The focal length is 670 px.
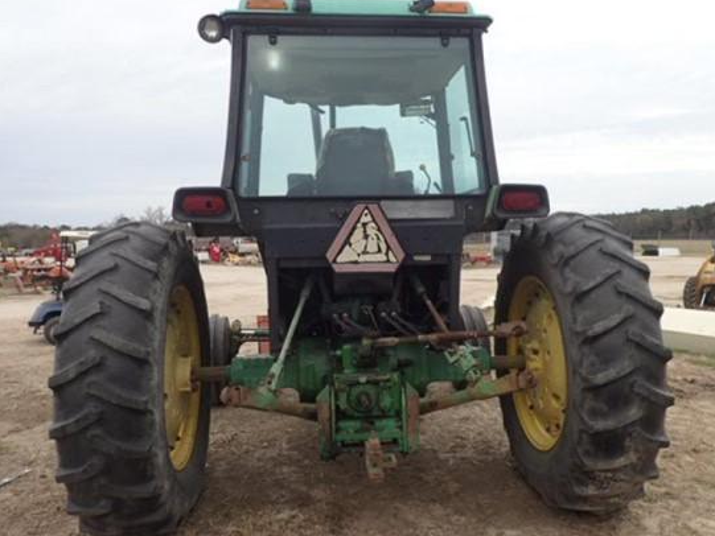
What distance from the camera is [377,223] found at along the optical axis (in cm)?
315

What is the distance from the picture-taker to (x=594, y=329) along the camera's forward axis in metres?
2.79

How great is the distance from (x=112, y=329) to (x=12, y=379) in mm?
5238

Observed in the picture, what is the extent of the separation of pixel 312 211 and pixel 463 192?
2.85ft

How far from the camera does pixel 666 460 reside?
154 inches

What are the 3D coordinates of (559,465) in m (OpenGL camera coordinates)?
(0.91, -0.89, -2.97)

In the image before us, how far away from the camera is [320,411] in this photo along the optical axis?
309 cm

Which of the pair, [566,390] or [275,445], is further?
[275,445]

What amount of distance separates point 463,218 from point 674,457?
1.99 metres

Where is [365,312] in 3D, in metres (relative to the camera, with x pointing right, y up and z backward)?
(0.04, -0.24, -3.64)

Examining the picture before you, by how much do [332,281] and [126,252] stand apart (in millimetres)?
1138

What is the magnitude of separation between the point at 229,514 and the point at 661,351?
6.95 ft

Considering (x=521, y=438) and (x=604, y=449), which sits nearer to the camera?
(x=604, y=449)

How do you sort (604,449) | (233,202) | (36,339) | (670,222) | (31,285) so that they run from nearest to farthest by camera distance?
(604,449) → (233,202) → (36,339) → (31,285) → (670,222)

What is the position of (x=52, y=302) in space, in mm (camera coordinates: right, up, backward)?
(-4654, -537, -10412)

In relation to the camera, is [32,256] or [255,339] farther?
[32,256]

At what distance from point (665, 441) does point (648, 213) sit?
220ft

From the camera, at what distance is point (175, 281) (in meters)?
3.19

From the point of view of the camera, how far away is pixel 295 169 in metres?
3.60

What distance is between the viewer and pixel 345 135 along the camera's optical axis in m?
3.65

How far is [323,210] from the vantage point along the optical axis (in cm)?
342

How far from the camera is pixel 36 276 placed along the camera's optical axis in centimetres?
1946

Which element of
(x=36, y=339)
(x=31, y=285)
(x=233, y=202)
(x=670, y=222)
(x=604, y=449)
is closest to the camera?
(x=604, y=449)
